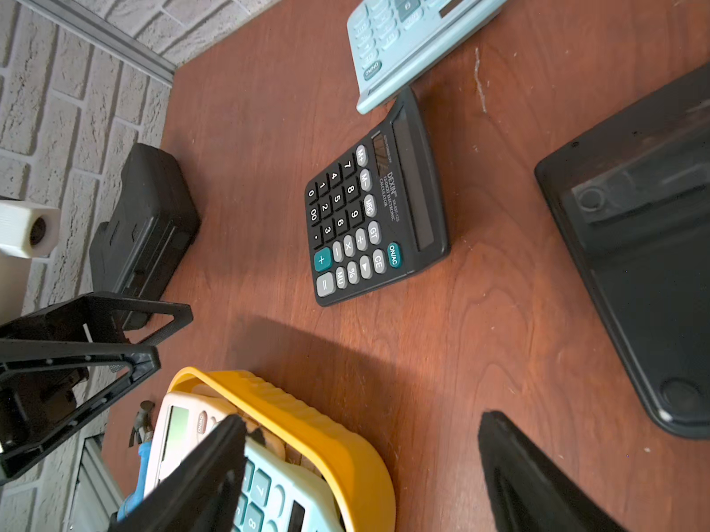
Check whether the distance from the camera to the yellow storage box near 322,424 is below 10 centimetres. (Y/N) N
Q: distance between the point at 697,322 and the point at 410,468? The distance is about 17.7 centimetres.
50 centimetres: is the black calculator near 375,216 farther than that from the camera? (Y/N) N
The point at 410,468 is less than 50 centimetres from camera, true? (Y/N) Y
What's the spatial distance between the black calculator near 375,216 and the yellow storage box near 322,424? Looks like 15.5 centimetres.
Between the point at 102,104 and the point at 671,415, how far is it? Best guess: 85.7 centimetres.
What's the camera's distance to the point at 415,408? Roughly 21.4 centimetres.
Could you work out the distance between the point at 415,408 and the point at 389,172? Looks like 16.2 centimetres.
